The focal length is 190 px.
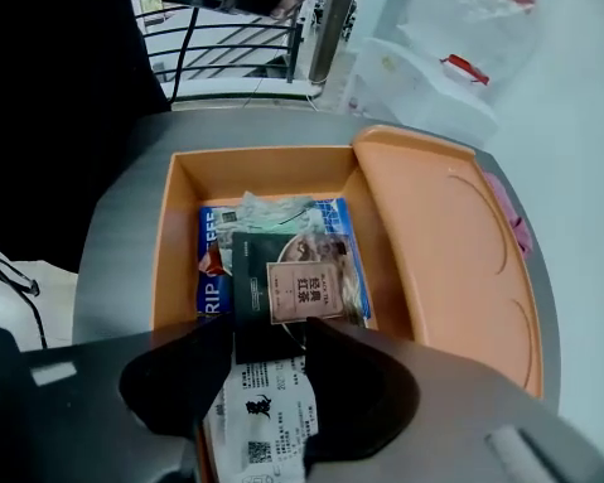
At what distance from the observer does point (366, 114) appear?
0.413 meters

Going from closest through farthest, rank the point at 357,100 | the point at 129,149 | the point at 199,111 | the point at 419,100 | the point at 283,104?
the point at 129,149 < the point at 199,111 < the point at 419,100 < the point at 357,100 < the point at 283,104

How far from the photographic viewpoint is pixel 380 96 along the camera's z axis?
1.144 ft

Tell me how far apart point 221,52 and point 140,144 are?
2.485 m

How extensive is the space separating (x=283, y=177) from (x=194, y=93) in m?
1.806

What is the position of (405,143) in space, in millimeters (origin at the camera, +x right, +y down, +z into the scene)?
(79, -71, 126)

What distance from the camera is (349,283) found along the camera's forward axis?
0.456ft

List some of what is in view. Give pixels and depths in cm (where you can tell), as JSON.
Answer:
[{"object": "orange box", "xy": [162, 260], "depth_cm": 8.6}, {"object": "blue packet", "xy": [209, 295], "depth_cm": 12.2}, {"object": "white packet", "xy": [262, 434]}, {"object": "pale label", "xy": [294, 283], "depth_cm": 12.7}]

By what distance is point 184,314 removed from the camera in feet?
0.349

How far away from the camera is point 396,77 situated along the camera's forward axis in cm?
28.9

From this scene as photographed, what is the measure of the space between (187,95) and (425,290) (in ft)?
6.362

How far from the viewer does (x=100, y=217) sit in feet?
0.387

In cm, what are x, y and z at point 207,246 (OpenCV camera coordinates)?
(-7.0, 0.4, 13.0)

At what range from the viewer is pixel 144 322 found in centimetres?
10.7

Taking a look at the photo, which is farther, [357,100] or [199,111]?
[357,100]

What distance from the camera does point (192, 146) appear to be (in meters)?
0.166

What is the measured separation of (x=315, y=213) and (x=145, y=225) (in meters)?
0.145
